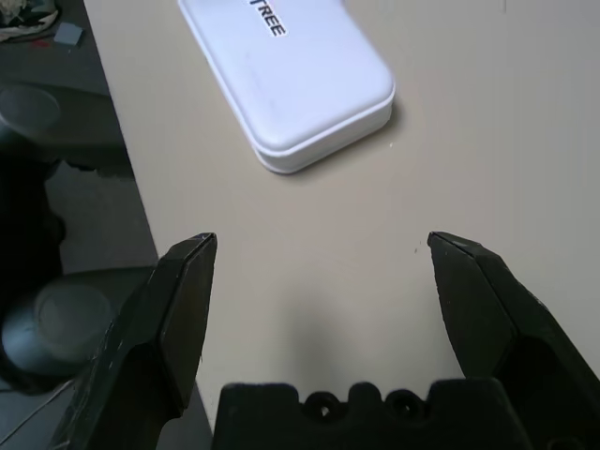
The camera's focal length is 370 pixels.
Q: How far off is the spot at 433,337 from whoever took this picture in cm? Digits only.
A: 18.0
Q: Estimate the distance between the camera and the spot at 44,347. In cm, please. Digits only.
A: 30.7
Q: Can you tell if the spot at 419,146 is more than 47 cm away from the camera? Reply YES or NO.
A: NO.
